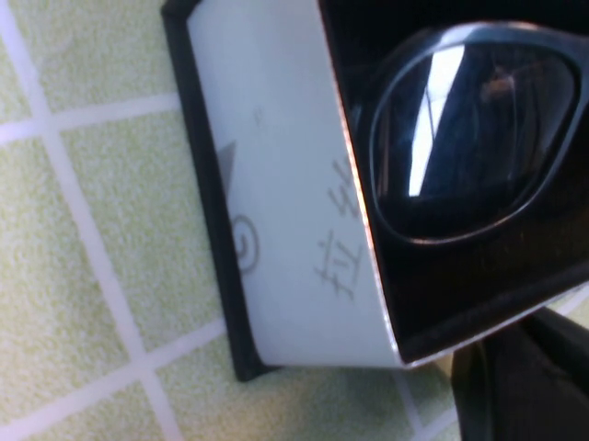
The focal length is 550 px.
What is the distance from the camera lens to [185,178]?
96 mm

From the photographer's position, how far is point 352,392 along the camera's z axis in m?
0.108

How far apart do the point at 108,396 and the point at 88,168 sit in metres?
0.035

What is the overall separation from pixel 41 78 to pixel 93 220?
2.3 cm

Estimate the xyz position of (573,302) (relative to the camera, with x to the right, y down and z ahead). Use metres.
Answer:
(0.079, 0.021, 0.158)

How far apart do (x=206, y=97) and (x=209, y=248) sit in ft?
0.084

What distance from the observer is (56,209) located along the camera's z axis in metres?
0.084

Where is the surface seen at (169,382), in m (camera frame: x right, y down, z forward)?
(-0.019, 0.025, 0.088)

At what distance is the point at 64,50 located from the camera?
3.51 inches

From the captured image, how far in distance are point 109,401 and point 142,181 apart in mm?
35

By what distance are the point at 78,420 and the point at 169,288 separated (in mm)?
23

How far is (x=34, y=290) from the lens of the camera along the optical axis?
0.080 meters

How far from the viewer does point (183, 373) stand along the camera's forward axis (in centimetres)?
9.0

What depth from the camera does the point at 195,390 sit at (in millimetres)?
90

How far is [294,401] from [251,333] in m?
0.016

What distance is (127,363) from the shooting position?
0.085m

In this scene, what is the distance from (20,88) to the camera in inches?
3.32

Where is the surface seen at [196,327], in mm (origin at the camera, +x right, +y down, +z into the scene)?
(-16, 17, 93)
